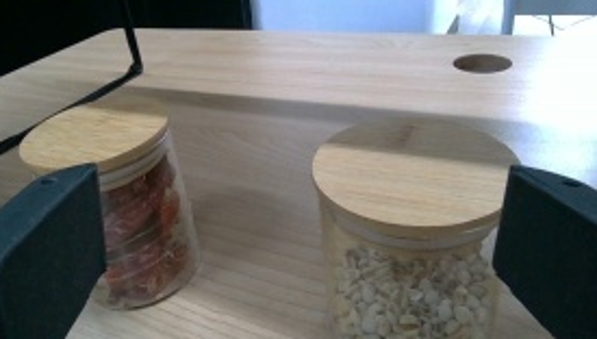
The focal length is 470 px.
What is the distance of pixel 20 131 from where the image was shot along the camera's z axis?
41.8 cm

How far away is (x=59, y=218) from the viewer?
0.255 ft

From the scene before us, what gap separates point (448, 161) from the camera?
16.3 centimetres

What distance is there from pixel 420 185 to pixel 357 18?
181.4cm

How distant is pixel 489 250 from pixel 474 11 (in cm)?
283.9

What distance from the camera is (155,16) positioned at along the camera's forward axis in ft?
5.798

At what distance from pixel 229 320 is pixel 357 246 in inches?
3.53

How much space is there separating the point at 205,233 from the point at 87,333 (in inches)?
3.24

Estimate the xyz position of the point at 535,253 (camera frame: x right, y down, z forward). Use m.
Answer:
(0.044, 0.015, 0.092)

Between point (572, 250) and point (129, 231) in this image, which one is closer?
point (572, 250)

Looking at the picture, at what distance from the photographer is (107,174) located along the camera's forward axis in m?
0.189

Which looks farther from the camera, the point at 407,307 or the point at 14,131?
the point at 14,131

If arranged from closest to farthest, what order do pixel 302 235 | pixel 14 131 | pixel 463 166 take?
pixel 463 166 < pixel 302 235 < pixel 14 131

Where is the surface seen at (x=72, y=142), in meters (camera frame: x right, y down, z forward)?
(-0.098, -0.012, 0.196)

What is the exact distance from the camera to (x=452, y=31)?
2.381 metres

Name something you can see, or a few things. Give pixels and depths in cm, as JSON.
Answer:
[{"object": "bamboo lid", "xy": [413, 177], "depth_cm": 15.7}, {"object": "reddish-filled jar", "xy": [124, 216], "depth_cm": 20.2}]

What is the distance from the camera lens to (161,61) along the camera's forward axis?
1.802ft

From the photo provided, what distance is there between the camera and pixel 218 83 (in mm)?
467
